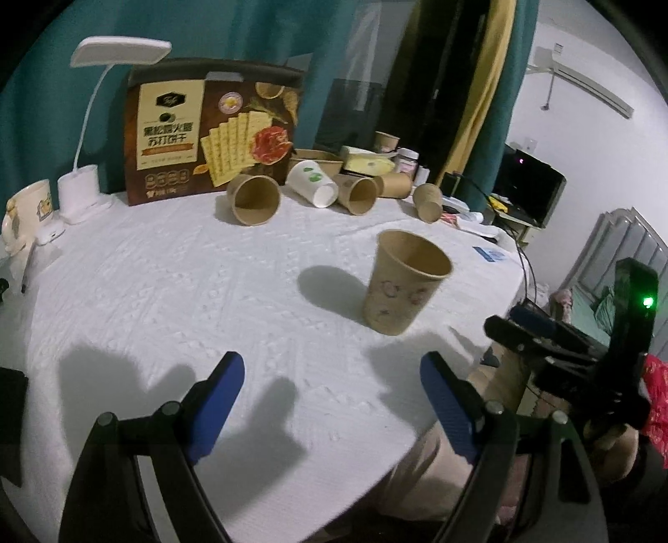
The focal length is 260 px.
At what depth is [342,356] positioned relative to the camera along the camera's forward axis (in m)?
0.215

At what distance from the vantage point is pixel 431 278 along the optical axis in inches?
7.41

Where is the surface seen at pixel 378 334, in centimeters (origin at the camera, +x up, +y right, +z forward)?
(-4.9, 4.6, 24.3)

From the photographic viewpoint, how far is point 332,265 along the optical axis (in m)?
0.318

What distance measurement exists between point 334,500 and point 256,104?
53.4 centimetres

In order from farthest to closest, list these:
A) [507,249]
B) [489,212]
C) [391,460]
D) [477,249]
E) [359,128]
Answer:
[359,128] → [489,212] → [507,249] → [477,249] → [391,460]

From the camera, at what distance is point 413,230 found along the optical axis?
0.466 meters

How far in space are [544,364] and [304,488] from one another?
0.554 ft

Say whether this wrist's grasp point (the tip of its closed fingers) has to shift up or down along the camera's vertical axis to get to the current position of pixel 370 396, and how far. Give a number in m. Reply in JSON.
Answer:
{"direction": "down", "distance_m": 0.054}

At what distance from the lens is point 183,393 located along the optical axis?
150 mm

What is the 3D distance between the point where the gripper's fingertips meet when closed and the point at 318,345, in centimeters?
9.0

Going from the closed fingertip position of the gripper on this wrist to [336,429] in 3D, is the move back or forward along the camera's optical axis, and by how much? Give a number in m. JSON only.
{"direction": "forward", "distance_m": 0.030}

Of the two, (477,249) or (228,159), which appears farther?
(477,249)

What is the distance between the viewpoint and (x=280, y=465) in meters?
0.131

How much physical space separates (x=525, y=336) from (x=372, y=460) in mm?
140

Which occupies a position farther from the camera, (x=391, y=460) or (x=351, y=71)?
(x=351, y=71)

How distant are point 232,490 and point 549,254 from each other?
235.1 centimetres

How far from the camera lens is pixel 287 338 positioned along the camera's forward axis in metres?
0.215

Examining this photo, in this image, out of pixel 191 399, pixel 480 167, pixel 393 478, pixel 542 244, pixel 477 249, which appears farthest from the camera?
pixel 542 244

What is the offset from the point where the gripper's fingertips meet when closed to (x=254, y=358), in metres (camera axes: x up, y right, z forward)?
(-0.024, -0.060, 0.060)

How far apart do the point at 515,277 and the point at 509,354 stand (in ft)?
3.921

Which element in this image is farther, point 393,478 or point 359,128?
point 359,128

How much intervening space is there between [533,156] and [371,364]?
2174mm

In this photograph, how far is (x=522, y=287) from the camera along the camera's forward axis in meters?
0.486

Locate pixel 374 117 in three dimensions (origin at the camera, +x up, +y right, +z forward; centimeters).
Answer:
(90.6, 23.8, 117.4)

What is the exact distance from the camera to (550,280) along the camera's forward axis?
1.558 meters

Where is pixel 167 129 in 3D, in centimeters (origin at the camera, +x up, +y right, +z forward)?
(25.0, -26.4, 29.5)
